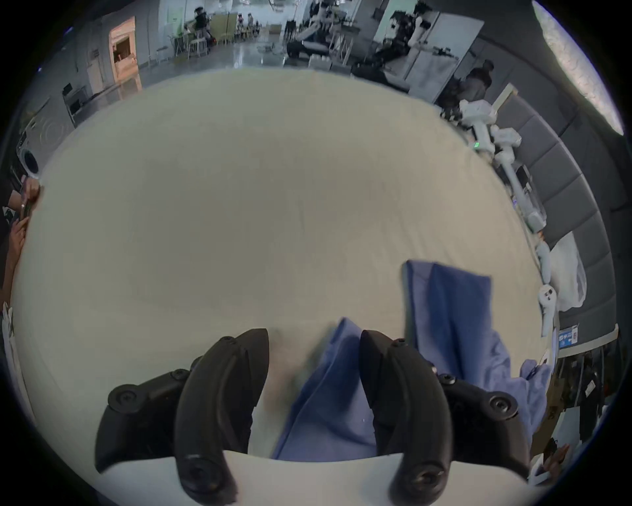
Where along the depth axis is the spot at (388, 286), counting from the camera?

12.9 centimeters

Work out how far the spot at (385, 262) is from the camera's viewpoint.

13.6 centimeters

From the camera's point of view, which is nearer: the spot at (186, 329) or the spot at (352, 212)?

the spot at (186, 329)

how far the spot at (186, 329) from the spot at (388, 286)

13.9 centimeters

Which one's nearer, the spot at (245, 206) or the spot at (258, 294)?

the spot at (258, 294)

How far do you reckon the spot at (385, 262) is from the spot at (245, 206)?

11.4 centimeters

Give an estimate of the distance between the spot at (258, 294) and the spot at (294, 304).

2.3 centimeters

